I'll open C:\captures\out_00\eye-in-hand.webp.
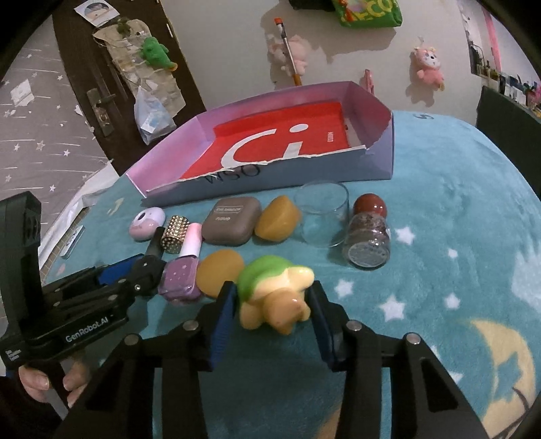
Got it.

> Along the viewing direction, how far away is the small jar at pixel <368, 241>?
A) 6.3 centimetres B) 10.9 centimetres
B
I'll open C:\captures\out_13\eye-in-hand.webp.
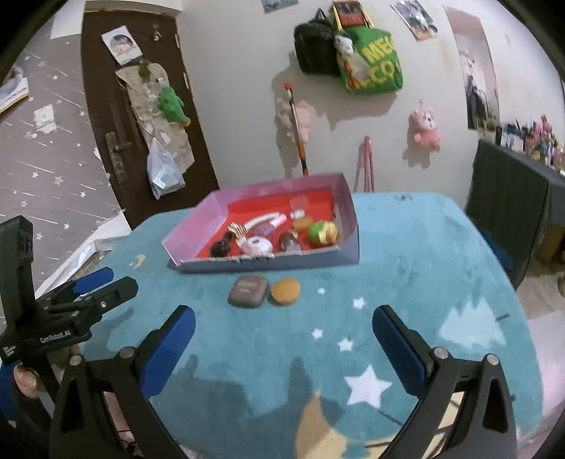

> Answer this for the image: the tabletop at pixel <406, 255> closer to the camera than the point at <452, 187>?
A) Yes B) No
A
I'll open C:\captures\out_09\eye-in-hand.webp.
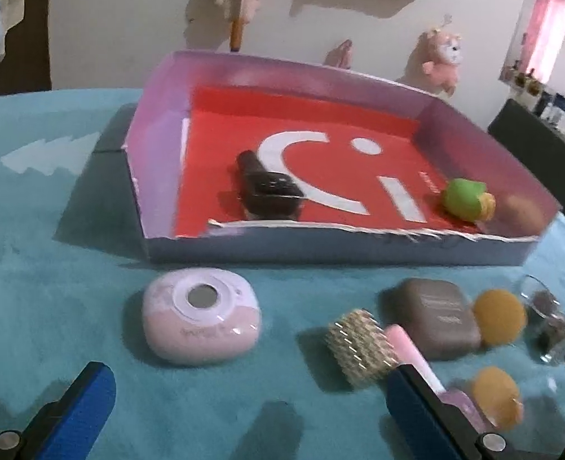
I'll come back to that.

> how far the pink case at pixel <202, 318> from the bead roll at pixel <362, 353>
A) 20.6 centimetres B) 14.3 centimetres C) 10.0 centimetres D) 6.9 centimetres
D
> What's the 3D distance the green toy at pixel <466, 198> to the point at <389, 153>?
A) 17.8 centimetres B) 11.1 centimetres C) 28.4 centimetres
B
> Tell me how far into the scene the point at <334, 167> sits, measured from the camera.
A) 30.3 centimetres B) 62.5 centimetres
A
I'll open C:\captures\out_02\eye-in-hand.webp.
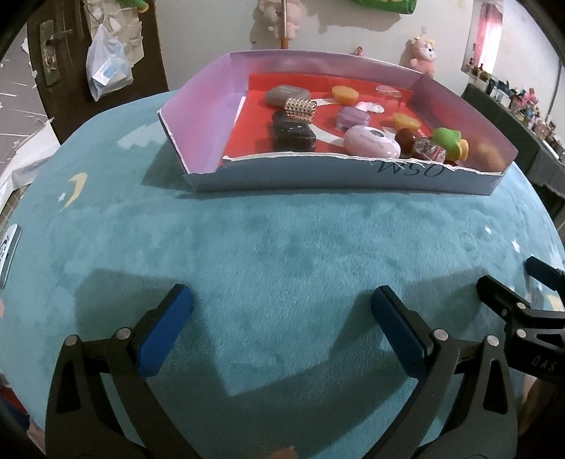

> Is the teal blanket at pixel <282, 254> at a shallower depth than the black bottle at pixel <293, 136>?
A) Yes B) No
A
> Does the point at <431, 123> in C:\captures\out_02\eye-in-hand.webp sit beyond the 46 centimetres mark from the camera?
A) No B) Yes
A
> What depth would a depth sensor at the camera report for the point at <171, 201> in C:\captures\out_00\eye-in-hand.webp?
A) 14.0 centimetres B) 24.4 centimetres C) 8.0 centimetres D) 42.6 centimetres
B
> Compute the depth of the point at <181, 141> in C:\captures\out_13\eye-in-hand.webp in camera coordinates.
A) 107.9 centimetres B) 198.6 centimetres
A
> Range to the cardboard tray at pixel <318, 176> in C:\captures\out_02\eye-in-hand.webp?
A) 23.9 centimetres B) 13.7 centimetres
B
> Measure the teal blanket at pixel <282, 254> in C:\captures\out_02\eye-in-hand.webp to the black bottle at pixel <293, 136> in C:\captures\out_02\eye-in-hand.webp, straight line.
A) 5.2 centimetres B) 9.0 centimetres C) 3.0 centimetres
B
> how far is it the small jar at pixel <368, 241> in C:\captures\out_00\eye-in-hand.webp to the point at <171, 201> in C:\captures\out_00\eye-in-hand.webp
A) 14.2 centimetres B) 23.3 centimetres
B
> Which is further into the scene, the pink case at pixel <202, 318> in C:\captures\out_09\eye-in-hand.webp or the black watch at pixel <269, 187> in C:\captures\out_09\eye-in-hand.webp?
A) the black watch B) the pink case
A
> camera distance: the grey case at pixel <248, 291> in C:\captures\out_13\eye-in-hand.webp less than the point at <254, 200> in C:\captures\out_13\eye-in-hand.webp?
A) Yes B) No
A
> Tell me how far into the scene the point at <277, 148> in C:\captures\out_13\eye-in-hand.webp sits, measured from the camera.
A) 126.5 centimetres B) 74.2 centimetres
A
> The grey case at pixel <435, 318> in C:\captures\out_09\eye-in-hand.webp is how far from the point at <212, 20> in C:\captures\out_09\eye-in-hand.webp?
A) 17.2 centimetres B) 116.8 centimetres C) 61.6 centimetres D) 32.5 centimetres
B
